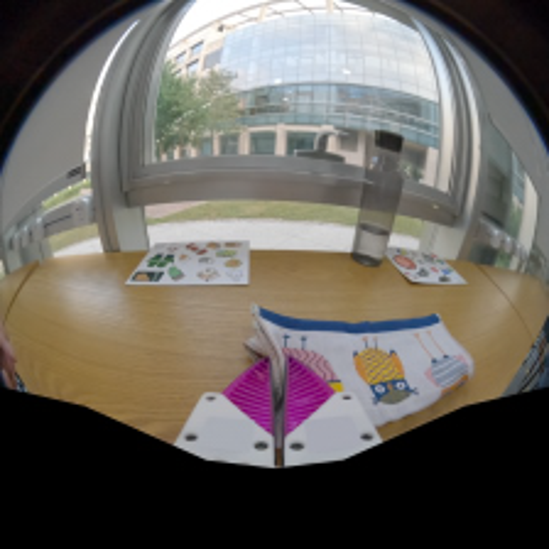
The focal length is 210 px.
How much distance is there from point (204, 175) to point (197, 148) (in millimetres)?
96

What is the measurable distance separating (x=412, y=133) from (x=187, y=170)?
68.7cm

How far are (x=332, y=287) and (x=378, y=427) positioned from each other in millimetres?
238

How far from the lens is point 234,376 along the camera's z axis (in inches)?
8.11

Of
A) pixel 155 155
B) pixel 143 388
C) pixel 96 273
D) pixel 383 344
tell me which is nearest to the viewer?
pixel 143 388

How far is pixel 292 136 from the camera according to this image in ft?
1.57

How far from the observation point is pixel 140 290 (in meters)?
0.31

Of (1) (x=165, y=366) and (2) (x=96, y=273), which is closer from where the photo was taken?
(1) (x=165, y=366)

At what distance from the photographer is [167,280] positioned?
1.115 ft

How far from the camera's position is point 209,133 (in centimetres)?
46.4

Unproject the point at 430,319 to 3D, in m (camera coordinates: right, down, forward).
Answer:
(0.244, 0.072, 0.266)

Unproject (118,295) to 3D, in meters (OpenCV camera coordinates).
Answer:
(-0.268, 0.037, 0.295)

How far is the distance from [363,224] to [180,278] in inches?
14.23

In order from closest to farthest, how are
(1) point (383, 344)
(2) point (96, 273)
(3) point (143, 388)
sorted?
1. (3) point (143, 388)
2. (1) point (383, 344)
3. (2) point (96, 273)

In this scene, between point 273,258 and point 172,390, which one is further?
point 273,258

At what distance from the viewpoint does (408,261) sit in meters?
0.45

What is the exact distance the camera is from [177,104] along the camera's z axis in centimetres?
38.0

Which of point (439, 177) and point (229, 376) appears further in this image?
point (439, 177)

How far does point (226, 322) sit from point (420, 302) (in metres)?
0.33

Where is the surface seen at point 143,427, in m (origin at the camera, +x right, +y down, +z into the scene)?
(-0.129, 0.151, 0.134)

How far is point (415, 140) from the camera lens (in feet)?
1.53

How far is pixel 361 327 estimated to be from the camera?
0.844 feet

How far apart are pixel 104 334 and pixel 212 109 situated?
57.0 cm
